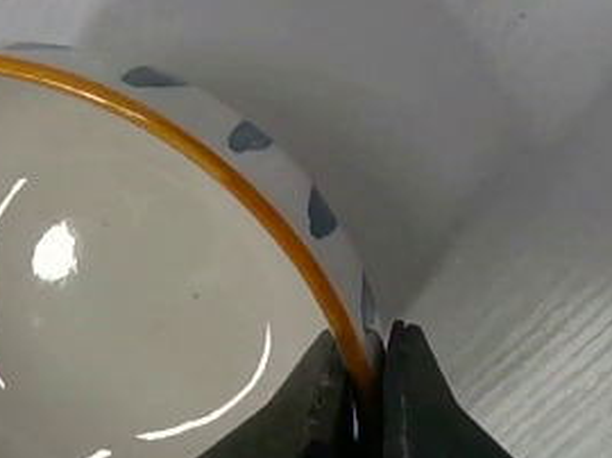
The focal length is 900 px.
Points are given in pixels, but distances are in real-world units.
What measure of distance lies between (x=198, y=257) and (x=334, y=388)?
6.4 cm

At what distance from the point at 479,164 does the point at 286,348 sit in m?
0.050

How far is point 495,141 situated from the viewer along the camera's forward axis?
0.540ft

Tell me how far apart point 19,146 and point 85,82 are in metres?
0.053

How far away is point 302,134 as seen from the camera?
178mm

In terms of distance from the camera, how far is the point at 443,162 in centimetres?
16.9

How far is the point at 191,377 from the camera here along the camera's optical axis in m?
0.180

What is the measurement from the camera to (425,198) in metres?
0.173

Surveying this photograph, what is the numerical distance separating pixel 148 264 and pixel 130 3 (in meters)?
0.052

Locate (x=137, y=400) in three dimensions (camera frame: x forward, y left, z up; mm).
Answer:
(184, 33, -34)

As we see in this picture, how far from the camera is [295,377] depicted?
0.118 metres

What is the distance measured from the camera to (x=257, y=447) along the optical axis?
0.094 meters

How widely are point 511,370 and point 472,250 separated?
0.026 m

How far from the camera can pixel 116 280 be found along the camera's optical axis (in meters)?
0.177

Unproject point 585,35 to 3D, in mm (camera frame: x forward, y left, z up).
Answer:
(153, -49, 34)

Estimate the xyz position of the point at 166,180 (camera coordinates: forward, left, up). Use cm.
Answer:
(16.6, 2.5, 0.9)

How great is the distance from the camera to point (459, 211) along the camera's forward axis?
0.562ft
